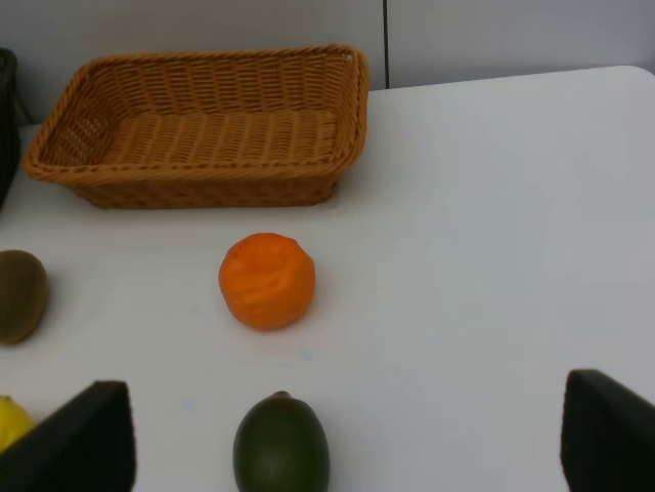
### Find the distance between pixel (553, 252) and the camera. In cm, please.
Around 49.0 cm.

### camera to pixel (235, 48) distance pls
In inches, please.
I'd say 26.8 in.

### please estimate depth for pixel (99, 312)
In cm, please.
That's 49.3 cm.

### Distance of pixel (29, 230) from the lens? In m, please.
Estimated at 0.569 m.

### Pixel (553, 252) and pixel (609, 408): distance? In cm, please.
Around 41.2 cm.

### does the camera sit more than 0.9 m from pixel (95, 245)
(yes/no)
no

